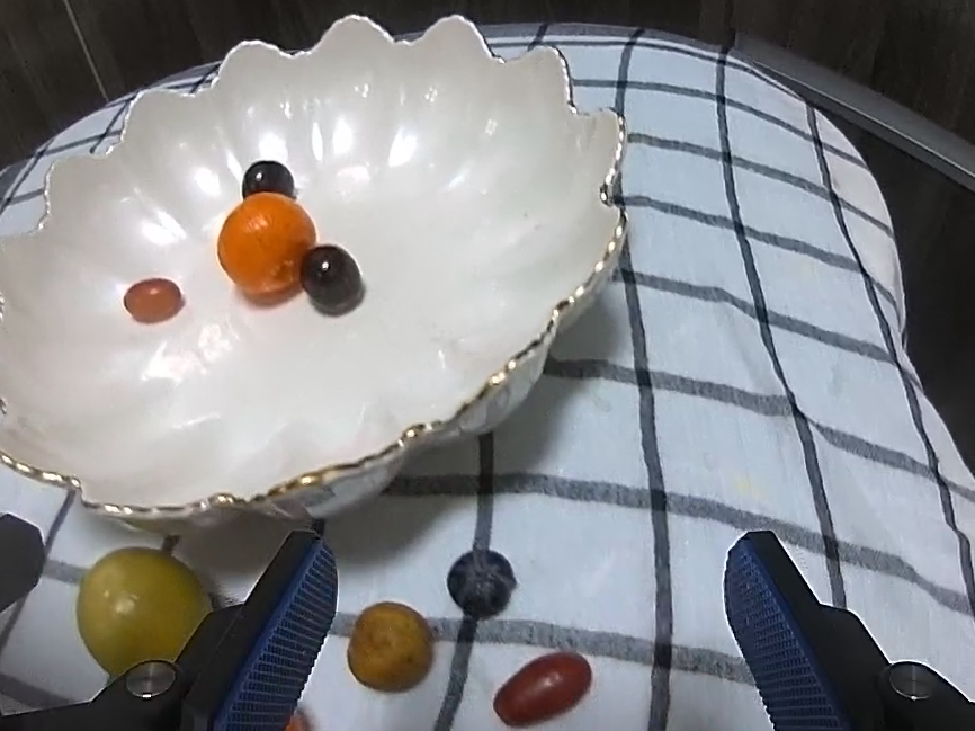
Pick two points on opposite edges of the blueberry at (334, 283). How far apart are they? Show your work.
Real size ~ 2.9 cm
Opposite edges: (312, 249), (350, 307)
Size in pixels = sqrt((350 - 312)**2 + (307 - 249)**2) = 69 px
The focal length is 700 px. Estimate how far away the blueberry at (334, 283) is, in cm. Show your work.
Depth = focal length * real size / size in pixels = 700 * 2.9 / 69 = 29.4 cm
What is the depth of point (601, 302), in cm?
29.0
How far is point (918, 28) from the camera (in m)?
0.41
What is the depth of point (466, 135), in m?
0.33
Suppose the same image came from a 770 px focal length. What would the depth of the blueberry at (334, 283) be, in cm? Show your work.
Depth = focal length * real size / size in pixels = 770 * 2.9 / 69 = 32.4 cm
